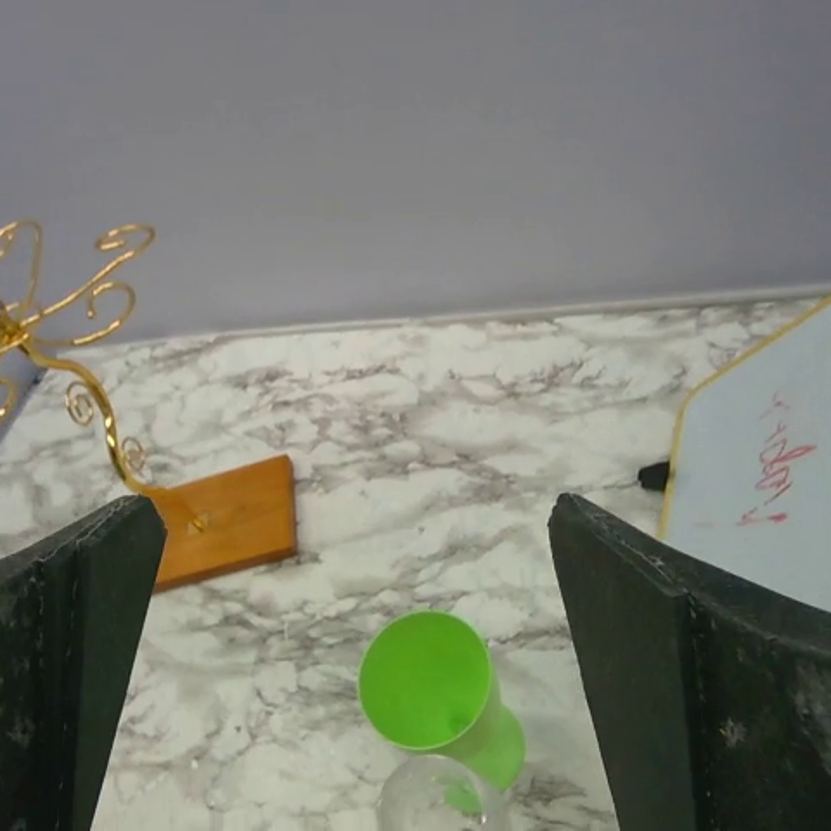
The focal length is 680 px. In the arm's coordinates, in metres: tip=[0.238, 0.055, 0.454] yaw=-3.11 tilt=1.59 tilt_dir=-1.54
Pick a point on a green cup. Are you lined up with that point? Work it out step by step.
Green cup: at (428, 684)
Spot straight below the gripper: below the picture
Offset right in the picture ≈ -0.061 m
Offset up in the picture ≈ 0.084 m
Picture right, in the arm's axes = (cos(yaw), sin(yaw)) = (cos(-3.11), sin(-3.11)) = (-1.000, -0.032)
Picture up, in the arm's axes = (-sin(yaw), cos(yaw)) = (0.032, -1.000)
Move = offset right × picture right + offset up × picture up = -0.061 × (-1.000, -0.032) + 0.084 × (0.032, -1.000) = (0.064, -0.082) m
New position = tip + move = (0.238, 0.055) + (0.064, -0.082) = (0.302, -0.027) m
Distance to move = √(0.064² + (-0.082)²) = 0.104 m
Lined up (within 0.02 m)? 0.104 ≥ 0.02, so no
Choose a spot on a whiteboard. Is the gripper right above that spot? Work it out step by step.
Whiteboard: at (797, 485)
Spot straight below the gripper: below the picture
Offset right in the picture ≈ 0.201 m
Offset up in the picture ≈ 0.175 m
Picture right, in the arm's axes = (cos(yaw), sin(yaw)) = (cos(-3.11), sin(-3.11)) = (-1.000, -0.032)
Picture up, in the arm's axes = (-sin(yaw), cos(yaw)) = (0.032, -1.000)
Move = offset right × picture right + offset up × picture up = 0.201 × (-1.000, -0.032) + 0.175 × (0.032, -1.000) = (-0.195, -0.181) m
New position = tip + move = (0.238, 0.055) + (-0.195, -0.181) = (0.043, -0.126) m
Distance to move = √((-0.195)² + (-0.181)²) = 0.266 m
Lined up (within 0.02 m)? 0.266 ≥ 0.02, so no
